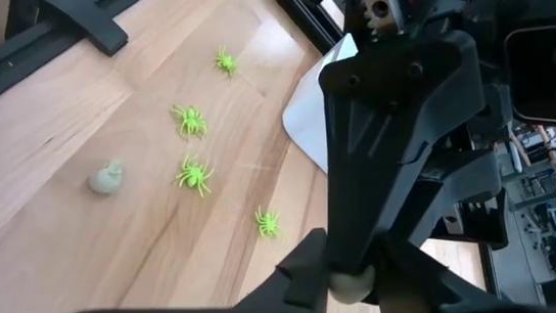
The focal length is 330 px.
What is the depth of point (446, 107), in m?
0.112
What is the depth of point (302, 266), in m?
0.078
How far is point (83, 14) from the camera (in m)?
0.224
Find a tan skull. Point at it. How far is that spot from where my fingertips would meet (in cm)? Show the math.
Where the fingertips would meet: pixel (350, 241), depth ≈ 10.9 cm
Tan skull: pixel (107, 179), depth ≈ 19.8 cm
Forward = object depth − fingertip depth = 19.8 − 10.9 = 8.9 cm
Right of the fingertips ≈ -13.6 cm
Down from the fingertips ≈ -2.2 cm
Distance = √(forward² + right² + down²) = √(8.9² + (-13.6)² + (-2.2)²) = 16.4 cm
